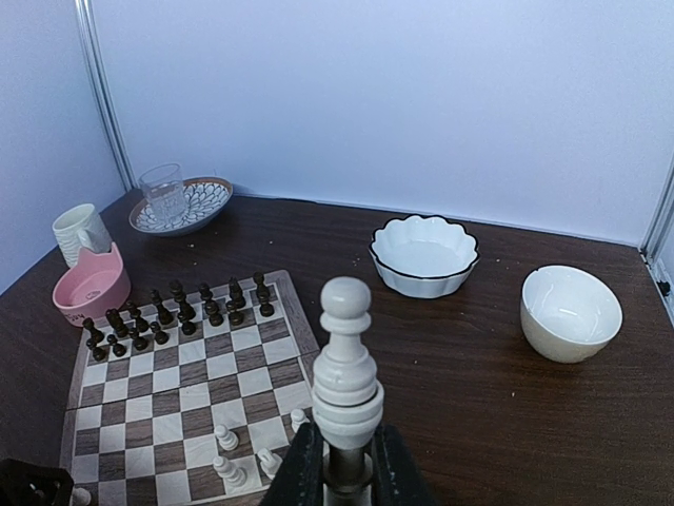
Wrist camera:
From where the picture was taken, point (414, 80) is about 500mm away.
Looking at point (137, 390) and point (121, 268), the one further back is point (121, 268).
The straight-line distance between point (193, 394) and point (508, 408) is 302mm.
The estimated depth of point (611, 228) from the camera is 506mm.
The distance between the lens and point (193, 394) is 302mm.
